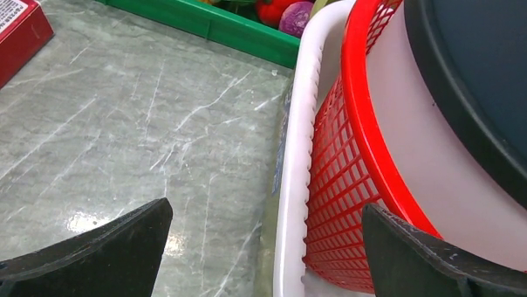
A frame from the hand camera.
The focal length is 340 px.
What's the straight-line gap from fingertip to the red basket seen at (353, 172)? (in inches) 2.3 in
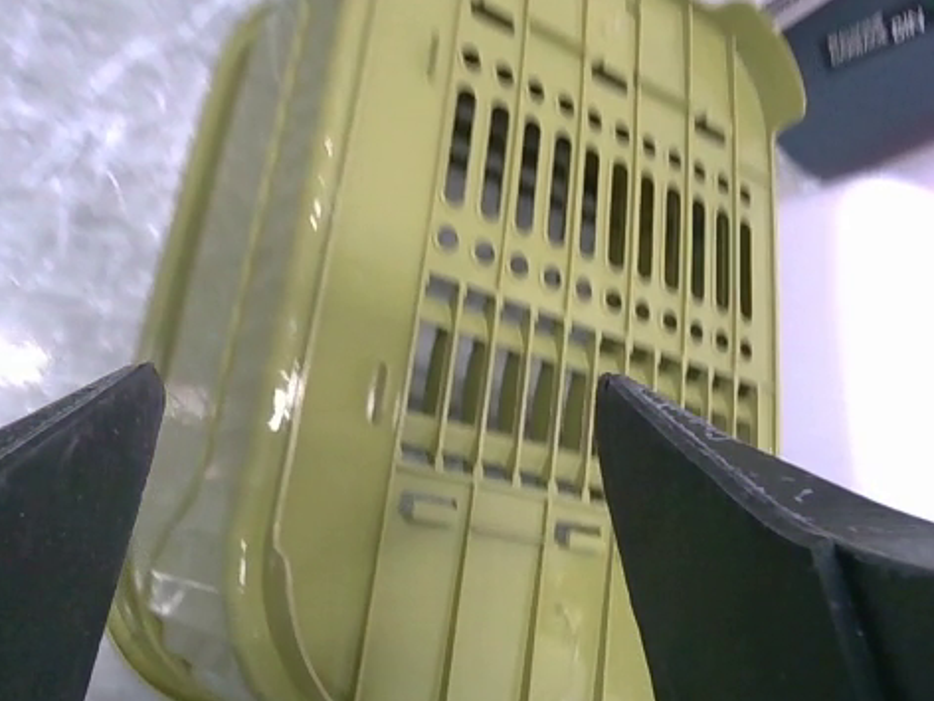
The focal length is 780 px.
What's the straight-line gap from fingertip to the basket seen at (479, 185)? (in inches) 6.1 in
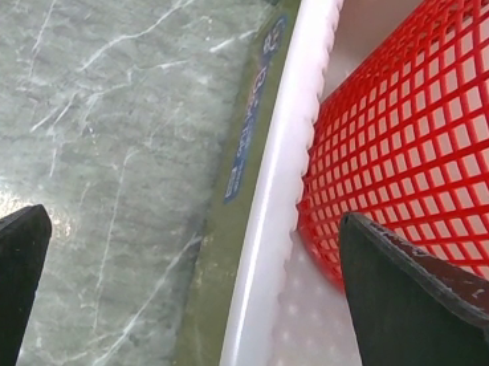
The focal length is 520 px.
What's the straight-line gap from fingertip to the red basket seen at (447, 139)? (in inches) 4.5 in
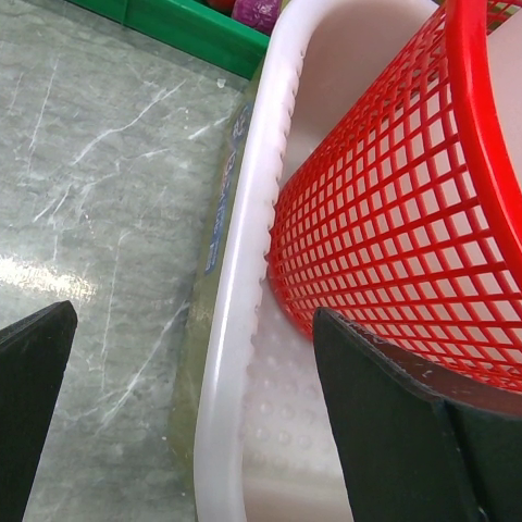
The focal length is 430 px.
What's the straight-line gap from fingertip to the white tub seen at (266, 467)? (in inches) 8.5 in
